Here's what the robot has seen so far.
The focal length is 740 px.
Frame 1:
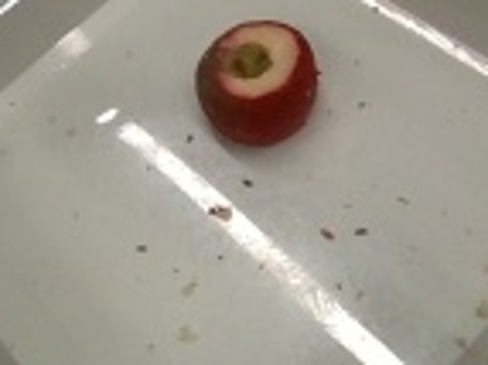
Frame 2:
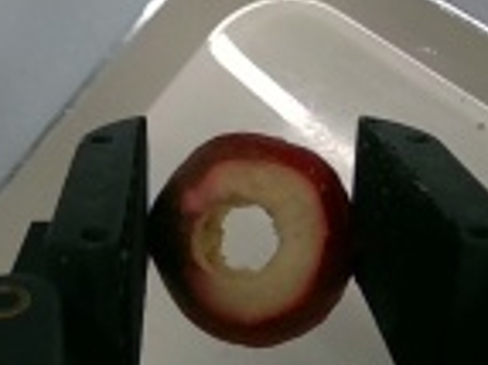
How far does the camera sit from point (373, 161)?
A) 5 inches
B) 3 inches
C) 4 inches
C

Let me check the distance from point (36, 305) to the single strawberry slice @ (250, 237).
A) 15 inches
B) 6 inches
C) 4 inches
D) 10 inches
C

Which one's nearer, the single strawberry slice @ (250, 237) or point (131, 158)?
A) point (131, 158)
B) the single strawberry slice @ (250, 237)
A

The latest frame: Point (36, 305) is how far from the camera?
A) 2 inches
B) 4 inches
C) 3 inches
C

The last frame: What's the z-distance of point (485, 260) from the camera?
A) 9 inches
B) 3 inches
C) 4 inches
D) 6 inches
B

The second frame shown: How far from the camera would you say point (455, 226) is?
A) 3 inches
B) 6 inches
A

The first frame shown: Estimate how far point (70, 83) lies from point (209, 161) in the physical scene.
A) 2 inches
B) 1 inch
A

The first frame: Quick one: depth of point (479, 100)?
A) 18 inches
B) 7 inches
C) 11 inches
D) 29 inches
B

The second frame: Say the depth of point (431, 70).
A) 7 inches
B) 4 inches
A

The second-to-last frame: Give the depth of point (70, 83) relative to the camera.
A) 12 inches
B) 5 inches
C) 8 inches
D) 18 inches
C

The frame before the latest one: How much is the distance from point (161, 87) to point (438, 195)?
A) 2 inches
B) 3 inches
B

